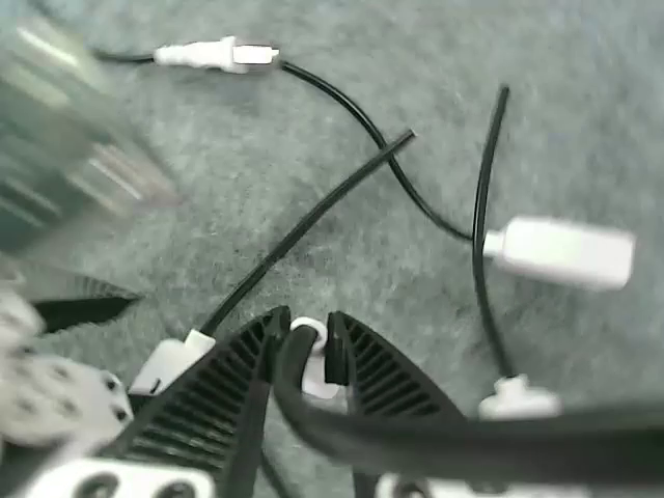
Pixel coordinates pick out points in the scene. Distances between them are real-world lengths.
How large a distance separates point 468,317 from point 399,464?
0.507 feet

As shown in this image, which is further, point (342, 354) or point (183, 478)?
point (342, 354)

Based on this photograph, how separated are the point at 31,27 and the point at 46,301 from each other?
159mm

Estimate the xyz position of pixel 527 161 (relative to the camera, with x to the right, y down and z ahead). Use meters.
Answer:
(0.097, -0.040, 0.229)

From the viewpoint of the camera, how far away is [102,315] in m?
0.19

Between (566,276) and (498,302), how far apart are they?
33mm

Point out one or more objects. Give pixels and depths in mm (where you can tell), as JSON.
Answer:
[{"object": "long smooth socket block", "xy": [565, 252], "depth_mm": 196}, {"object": "two-prong plug", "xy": [213, 54], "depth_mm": 209}, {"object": "small white connector", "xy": [309, 363]}]

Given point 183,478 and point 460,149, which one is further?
point 460,149

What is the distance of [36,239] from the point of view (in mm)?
215

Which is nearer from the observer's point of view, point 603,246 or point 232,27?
point 603,246

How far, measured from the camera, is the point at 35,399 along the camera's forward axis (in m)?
0.12

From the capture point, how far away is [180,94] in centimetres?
23.0

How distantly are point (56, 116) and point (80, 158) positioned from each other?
2.4 cm

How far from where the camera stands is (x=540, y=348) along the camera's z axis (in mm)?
219

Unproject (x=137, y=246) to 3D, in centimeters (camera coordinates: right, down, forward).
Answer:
(-8.8, 0.1, 21.9)

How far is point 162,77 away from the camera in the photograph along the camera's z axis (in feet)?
0.76

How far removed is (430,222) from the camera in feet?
0.74

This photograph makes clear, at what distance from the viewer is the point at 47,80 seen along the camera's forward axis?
0.751 feet
